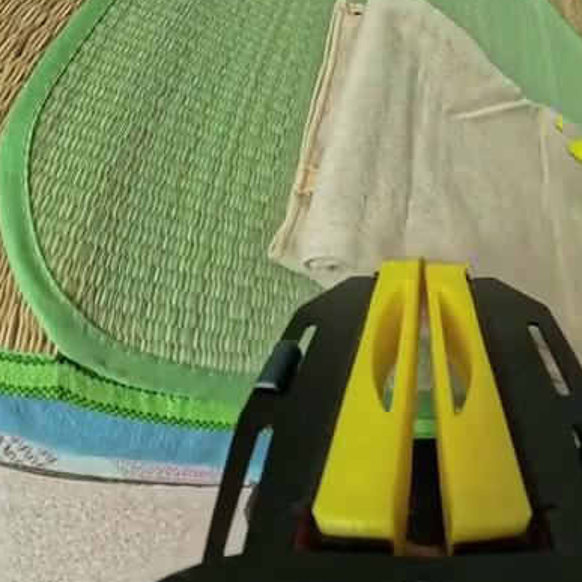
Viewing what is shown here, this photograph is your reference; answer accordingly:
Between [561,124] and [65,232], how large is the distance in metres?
0.712

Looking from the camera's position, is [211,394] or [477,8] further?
[477,8]

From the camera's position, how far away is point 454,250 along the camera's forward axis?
372 millimetres

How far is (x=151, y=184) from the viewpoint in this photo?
31.2cm

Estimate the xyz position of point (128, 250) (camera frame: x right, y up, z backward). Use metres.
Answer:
(-0.114, 0.027, -0.293)

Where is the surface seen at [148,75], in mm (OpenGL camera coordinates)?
(-127, 171, -326)

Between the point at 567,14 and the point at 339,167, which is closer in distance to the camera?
the point at 339,167

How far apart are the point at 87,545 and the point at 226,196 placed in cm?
104.8

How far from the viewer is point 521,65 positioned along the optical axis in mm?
676

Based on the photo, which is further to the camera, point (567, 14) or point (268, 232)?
point (567, 14)

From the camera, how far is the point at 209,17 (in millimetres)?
372

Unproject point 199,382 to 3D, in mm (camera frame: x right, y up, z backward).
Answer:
(-65, -62, -296)

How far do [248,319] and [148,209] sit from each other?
0.356 ft

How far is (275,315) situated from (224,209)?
91 millimetres

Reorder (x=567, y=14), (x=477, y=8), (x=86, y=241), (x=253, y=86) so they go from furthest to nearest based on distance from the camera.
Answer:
(x=567, y=14)
(x=477, y=8)
(x=253, y=86)
(x=86, y=241)

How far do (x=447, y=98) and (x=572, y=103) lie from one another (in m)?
0.595

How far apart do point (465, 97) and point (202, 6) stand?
31.7 cm

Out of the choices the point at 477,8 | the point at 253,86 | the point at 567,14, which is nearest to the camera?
the point at 253,86

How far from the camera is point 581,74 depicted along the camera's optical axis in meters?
0.855

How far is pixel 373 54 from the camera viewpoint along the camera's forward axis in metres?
0.388

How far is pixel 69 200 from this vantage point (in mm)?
279

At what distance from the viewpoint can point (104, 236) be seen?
28.5 cm

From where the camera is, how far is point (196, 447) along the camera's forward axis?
320 mm
